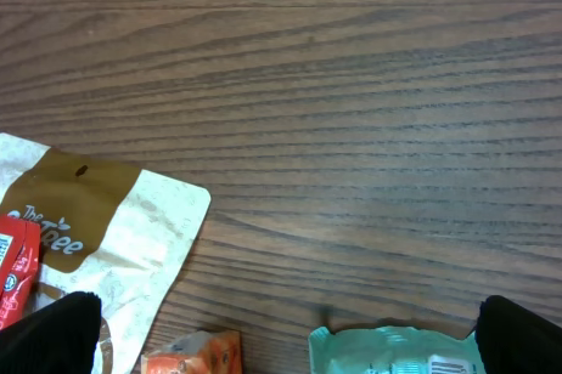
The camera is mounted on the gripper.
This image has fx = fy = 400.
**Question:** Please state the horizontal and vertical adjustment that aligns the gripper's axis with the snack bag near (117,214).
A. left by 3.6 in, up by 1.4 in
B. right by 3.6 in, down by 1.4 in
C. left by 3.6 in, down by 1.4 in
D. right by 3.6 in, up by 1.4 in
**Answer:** C

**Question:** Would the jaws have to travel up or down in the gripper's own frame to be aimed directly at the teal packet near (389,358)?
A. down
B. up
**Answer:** A

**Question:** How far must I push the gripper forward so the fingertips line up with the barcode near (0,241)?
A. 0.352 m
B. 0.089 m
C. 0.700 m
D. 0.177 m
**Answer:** B

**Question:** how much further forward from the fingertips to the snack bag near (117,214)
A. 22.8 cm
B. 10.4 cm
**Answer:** B

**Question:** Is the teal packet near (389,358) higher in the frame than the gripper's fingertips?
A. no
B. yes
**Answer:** A

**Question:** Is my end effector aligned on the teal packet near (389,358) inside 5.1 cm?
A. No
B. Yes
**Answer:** A

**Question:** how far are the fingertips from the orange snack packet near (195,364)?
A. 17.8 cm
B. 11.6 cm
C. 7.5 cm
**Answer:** C

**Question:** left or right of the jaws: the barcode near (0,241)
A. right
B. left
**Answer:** B

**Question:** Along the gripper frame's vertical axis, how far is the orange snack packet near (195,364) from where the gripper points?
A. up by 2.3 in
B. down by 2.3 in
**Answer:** B

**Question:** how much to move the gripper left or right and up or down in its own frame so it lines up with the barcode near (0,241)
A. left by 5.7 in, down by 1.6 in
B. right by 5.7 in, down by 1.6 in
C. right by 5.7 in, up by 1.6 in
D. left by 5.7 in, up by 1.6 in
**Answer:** A

